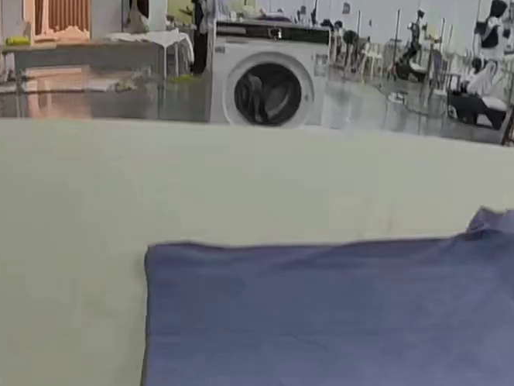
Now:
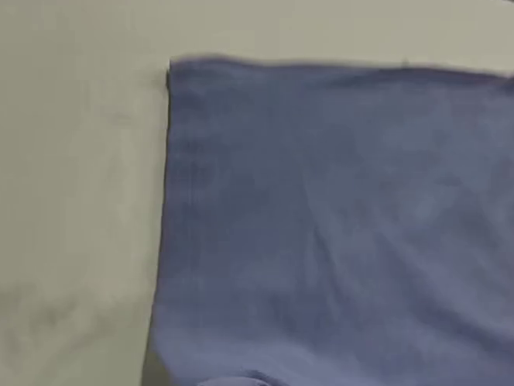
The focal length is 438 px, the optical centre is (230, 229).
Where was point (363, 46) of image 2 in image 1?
[320, 218]
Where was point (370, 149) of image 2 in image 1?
[322, 332]
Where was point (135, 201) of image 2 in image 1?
out of view
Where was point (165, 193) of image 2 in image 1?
[147, 381]
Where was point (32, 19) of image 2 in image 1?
[19, 177]
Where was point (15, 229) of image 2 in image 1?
out of view
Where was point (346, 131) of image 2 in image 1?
[302, 315]
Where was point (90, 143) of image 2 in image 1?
[80, 327]
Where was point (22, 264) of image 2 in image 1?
out of view
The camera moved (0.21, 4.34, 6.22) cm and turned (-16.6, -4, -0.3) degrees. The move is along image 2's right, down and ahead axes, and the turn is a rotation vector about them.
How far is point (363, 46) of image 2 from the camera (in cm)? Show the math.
In image 1: (320, 218)
Lens distortion: too large to triangulate
Depth by eye ≈ 50.0 cm
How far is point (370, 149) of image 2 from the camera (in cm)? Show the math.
In image 1: (322, 332)
Lens distortion: too large to triangulate
Depth by eye ≈ 33.1 cm
